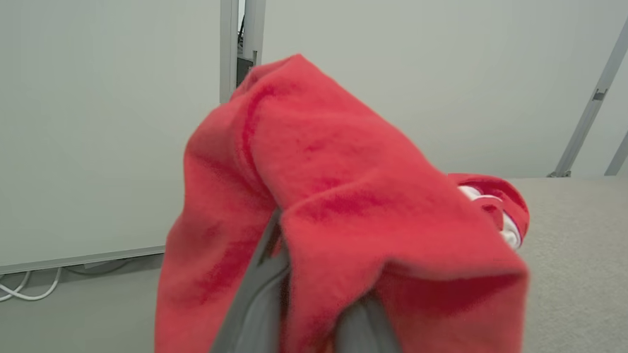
From the camera's point of view, is the spot at (496, 159) or the spot at (529, 45) farther away?
The spot at (496, 159).

What's the depth to the spot at (482, 104)?
Approx. 90.8 cm.

Need depth of the spot at (551, 309) from the camera.
Approx. 29.9 cm.

Is the gap between the camera and the spot at (544, 171) smaller than 60 cm? True or false?
False.

the spot at (92, 118) vs the spot at (382, 29), which is further away
The spot at (382, 29).

